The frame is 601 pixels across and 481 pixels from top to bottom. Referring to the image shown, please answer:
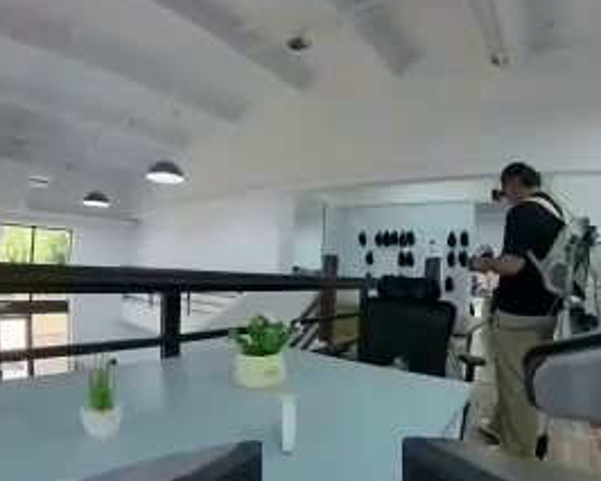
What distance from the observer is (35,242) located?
5.082 meters

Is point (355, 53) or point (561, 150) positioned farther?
point (355, 53)

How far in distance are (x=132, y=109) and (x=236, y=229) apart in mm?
2361

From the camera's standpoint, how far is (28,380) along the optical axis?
2.177 ft

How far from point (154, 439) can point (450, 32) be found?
157.93 inches

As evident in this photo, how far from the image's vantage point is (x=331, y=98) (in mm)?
4276

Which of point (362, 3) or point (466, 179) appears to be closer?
point (362, 3)

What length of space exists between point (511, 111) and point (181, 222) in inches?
190.81

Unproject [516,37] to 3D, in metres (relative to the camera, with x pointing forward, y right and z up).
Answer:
(2.798, 2.065, 2.085)

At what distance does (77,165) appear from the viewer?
542.3 centimetres

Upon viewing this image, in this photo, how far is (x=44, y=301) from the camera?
16.616ft

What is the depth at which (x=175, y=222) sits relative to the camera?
560.1 centimetres

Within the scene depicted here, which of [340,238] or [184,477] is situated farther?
[340,238]

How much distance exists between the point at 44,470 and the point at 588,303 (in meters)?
2.114

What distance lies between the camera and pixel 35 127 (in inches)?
177.74

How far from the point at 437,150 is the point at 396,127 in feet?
1.858

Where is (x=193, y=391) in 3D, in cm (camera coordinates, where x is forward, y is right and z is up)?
(72.8, -25.2, -34.1)

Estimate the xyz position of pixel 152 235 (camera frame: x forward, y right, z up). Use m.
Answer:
(5.960, -2.635, 0.110)

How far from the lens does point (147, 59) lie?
3945 mm

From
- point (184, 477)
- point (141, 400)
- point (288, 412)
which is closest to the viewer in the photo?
point (184, 477)

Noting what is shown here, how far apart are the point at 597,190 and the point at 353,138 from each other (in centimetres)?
267.8

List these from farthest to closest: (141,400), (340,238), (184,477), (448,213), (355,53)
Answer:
(340,238) → (448,213) → (355,53) → (141,400) → (184,477)

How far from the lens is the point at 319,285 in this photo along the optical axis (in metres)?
1.749
